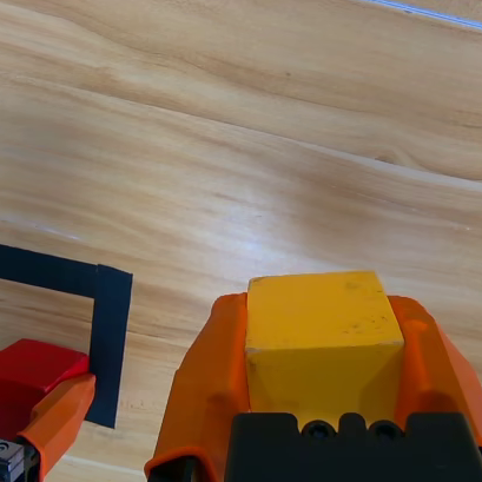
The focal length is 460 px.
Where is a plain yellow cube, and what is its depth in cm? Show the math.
Pixel: (324, 335)
Opposite edges: (247, 354), (402, 345)
Size in pixels = sqrt((402 - 247)^2 + (354 - 345)^2) = 155 px
Physical size ≈ 3.9 cm
Distance = focal length * physical size / size in pixels = 460 * 3.9 / 155 = 11.6 cm
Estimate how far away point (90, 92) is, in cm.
22.3
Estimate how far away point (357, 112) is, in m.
0.220
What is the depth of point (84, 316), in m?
0.260
